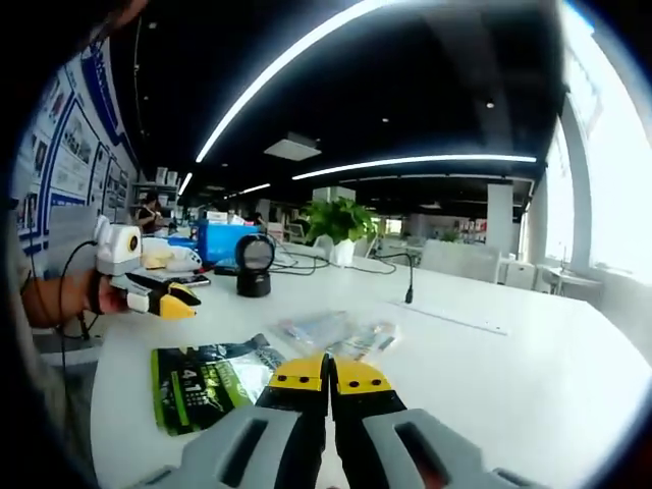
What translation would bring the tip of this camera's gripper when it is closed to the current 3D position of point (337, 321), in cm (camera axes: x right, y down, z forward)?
(-1.2, 6.8, 24.2)

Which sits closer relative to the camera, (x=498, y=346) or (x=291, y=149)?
(x=498, y=346)

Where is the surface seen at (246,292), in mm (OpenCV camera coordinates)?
(-200, 90, 434)

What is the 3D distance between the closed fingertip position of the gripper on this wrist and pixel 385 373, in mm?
140

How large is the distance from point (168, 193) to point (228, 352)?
19.632 ft

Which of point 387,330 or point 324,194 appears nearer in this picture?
point 387,330

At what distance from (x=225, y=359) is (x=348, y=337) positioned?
18.2 centimetres

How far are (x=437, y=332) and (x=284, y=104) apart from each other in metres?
3.421

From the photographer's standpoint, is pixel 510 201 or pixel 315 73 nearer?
pixel 315 73

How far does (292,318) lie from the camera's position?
0.363 m

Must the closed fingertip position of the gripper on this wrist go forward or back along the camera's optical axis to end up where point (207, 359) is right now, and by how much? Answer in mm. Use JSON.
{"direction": "forward", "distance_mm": 58}

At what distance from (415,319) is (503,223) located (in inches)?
206.90

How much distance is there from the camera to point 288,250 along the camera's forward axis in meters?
1.298

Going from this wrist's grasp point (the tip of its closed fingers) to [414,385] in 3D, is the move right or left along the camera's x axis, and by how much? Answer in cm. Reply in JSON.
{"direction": "right", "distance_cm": 7.4}

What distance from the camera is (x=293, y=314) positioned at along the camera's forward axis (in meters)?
0.382

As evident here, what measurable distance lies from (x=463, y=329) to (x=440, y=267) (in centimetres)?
77.5

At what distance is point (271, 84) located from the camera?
2115mm

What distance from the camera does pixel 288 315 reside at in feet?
1.234

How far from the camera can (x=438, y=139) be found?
9.892 feet

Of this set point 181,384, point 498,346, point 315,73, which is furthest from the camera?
point 315,73

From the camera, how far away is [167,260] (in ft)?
1.710

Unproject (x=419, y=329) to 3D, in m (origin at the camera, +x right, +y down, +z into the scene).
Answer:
(0.145, 0.140, 0.352)

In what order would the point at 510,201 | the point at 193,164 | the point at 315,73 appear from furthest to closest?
1. the point at 193,164
2. the point at 510,201
3. the point at 315,73

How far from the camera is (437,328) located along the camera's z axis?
35.6cm

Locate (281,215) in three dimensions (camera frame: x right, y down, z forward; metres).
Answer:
(-1.474, -0.943, 5.454)

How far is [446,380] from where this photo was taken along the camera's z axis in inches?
7.95

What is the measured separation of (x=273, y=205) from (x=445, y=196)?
448.9 centimetres
